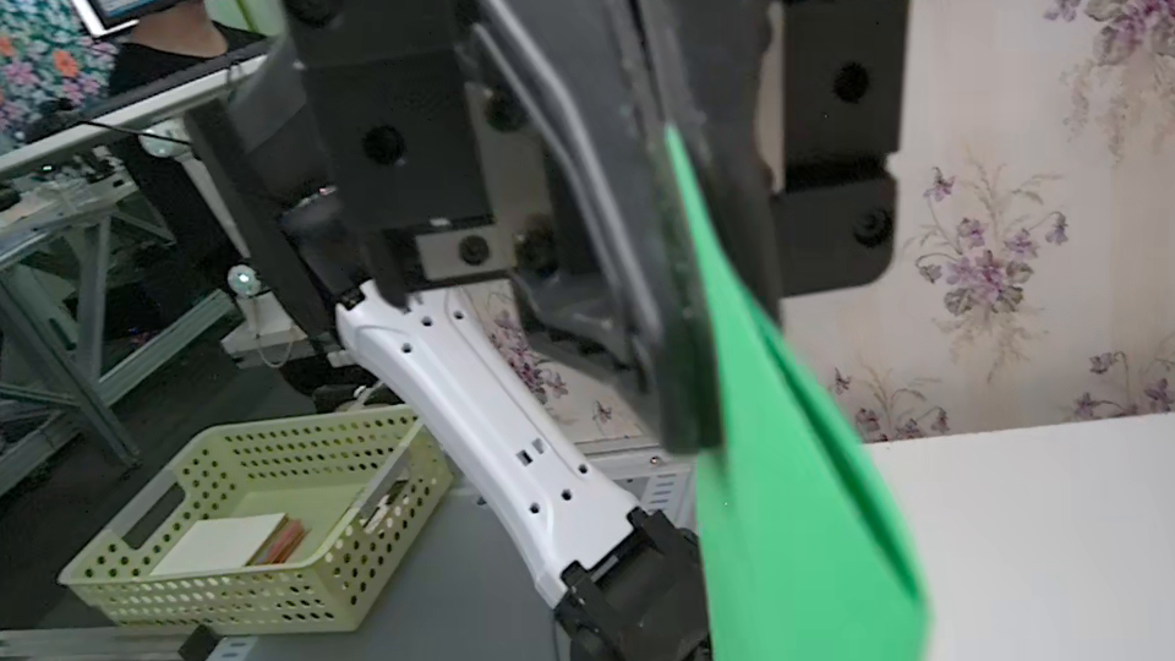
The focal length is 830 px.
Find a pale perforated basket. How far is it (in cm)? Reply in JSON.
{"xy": [306, 476], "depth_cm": 87.5}
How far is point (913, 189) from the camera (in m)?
0.639
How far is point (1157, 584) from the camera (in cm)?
51.9
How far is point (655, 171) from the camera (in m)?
0.083
